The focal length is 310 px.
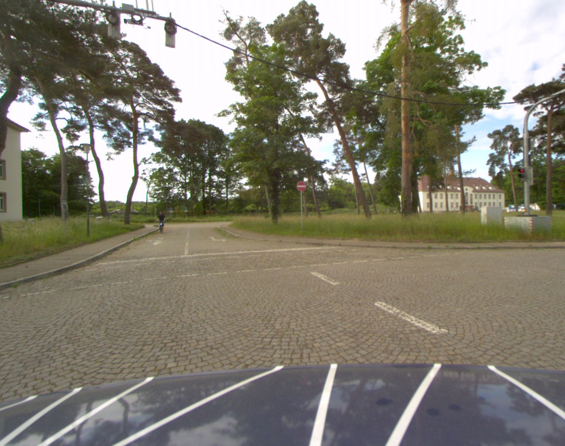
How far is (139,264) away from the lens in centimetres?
1172

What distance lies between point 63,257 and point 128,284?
7223mm

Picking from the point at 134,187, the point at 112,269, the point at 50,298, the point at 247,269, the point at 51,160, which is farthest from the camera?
the point at 51,160

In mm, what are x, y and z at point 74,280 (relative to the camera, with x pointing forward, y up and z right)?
(9570, -1544, -5473)

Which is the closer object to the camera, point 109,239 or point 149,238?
point 109,239

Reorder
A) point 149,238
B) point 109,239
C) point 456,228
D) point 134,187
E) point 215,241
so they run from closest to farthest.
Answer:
point 456,228, point 215,241, point 109,239, point 149,238, point 134,187

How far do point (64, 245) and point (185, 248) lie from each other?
5.34 m

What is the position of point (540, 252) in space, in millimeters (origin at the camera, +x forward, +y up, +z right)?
(10569, -1208, 10273)

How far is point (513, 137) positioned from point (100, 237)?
79.8m

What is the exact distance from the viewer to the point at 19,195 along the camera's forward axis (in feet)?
136

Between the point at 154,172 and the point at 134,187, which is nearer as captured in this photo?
the point at 134,187

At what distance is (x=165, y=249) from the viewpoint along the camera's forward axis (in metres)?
15.6

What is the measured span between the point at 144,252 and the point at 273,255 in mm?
6291

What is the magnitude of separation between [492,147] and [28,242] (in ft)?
267

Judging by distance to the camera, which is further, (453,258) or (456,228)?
(456,228)

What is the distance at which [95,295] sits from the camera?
24.6 feet

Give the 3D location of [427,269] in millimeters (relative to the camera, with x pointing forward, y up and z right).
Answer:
(8228, -1347, 4196)

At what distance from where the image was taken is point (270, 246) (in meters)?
16.1

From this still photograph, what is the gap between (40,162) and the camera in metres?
77.6

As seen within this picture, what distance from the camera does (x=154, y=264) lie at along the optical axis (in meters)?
11.5

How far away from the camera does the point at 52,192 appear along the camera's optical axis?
76.8 meters

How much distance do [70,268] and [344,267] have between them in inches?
348

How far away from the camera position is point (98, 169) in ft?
132
